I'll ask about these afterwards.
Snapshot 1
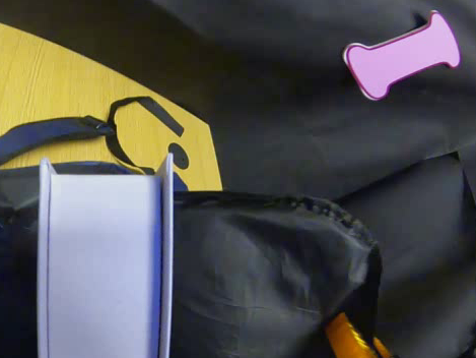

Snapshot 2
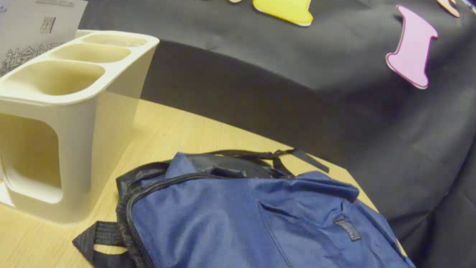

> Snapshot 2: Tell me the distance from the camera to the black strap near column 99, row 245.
Roughly 17.6cm from the viewpoint.
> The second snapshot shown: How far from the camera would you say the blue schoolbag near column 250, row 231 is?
Roughly 21.2cm from the viewpoint.
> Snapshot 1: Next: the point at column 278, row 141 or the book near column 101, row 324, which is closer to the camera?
The book near column 101, row 324 is closer to the camera.
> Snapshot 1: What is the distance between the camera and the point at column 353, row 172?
Roughly 76.5cm.
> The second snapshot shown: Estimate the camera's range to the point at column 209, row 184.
Approximately 25.2cm.
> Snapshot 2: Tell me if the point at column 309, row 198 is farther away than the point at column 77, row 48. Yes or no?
Yes.
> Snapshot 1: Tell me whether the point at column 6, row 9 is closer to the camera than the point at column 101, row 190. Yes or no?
No.
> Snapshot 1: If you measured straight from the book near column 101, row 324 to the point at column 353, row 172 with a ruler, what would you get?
Around 76.3cm.
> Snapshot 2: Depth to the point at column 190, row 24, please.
It's 54.8cm away.
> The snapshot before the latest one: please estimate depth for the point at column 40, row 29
Approximately 36.0cm.
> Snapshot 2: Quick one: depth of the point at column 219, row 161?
About 32.0cm.
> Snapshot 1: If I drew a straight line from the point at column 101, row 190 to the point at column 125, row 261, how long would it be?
Around 2.8cm, point to point.
